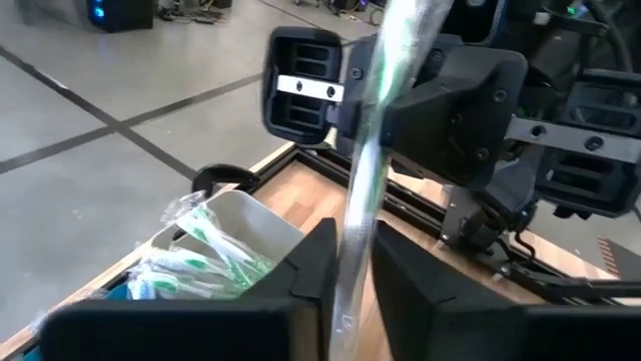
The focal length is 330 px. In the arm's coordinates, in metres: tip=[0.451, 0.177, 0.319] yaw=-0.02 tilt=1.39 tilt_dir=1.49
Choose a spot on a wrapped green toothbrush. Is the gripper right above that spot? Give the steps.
Wrapped green toothbrush: at (373, 151)
Going straight down, the gripper lands at: (352, 239)
Offset right in the image ~ -0.002 m
Offset up in the image ~ 0.010 m
Image right, in the arm's axes = (cos(yaw), sin(yaw)) = (cos(-0.02), sin(-0.02)) = (1.000, -0.020)
Image up, in the arm's axes = (-sin(yaw), cos(yaw)) = (0.020, 1.000)
Move = offset right * image right + offset up * image up = -0.002 * (1.000, -0.020) + 0.010 * (0.020, 1.000) = (-0.002, 0.010) m
New position = tip + move = (0.451, 0.177) + (-0.002, 0.010) = (0.449, 0.187) m
Distance to move = sqrt((-0.002)**2 + 0.010**2) = 0.010 m
Lined up (within 0.02 m)? 0.010 < 0.02, so yes
